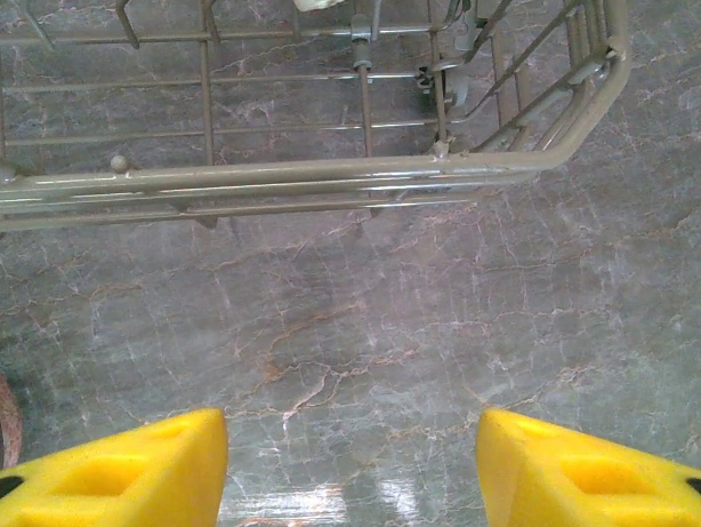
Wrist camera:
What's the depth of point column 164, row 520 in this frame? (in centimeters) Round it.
Around 6 cm.
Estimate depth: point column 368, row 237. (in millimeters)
Estimated at 283 mm.
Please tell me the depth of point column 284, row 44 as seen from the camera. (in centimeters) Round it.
29 cm, roughly.
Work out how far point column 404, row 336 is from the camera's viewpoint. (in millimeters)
Close to 281 mm.
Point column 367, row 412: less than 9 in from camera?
No.
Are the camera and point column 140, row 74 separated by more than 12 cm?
Yes.
